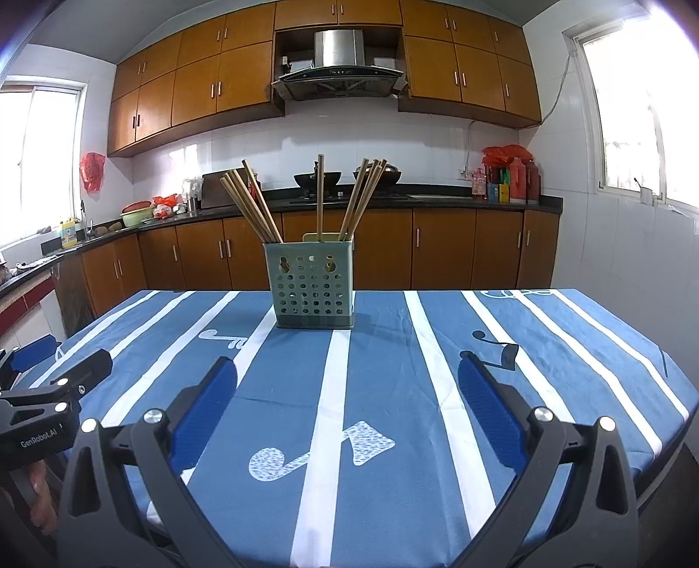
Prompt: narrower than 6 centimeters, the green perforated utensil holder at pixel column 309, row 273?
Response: no

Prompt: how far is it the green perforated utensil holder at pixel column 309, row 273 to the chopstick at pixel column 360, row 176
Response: 15.9 centimeters

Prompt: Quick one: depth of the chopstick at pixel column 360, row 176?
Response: 31.5 centimeters

